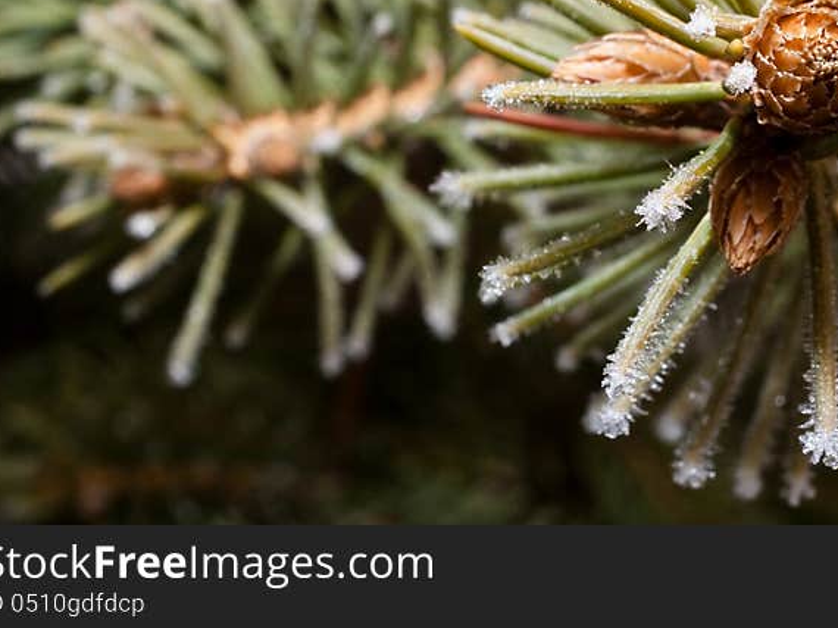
How wide does the brown bud located at <644, 71> measure? Measure in inches. 0.2 inches
Report the depth value at the central bud located at <810, 62>. Measure in inches. 4.3 inches
I'd like the distance from the camera to the pine tree sprout located at <813, 111>. Measure in inches. 4.3 inches
